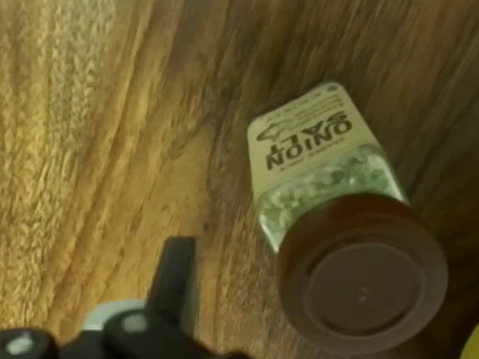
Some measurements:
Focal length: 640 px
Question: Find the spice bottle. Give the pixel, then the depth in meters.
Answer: (329, 146), 0.191 m

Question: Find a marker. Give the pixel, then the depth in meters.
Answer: There isn't a marker in this view.

